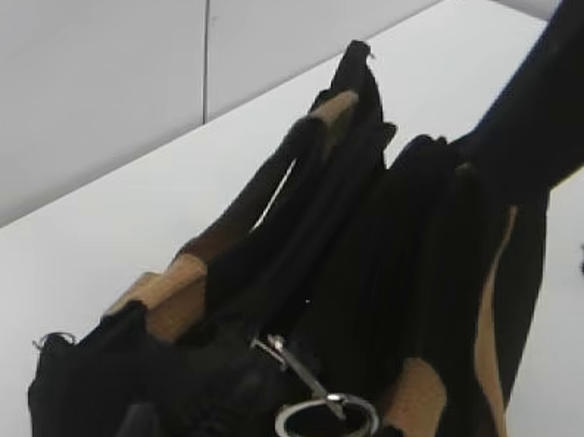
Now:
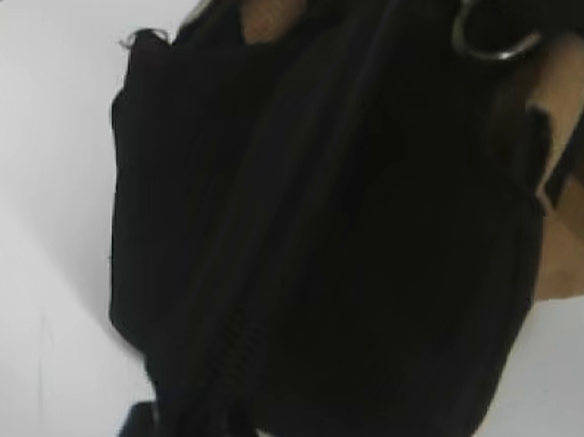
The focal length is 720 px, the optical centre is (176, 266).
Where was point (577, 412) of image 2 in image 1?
out of view
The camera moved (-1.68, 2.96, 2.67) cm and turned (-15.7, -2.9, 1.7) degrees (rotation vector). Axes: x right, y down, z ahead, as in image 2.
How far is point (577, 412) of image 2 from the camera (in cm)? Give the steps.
Match in image 1: out of view, so can't triangulate
Depth ≈ 30.3 cm
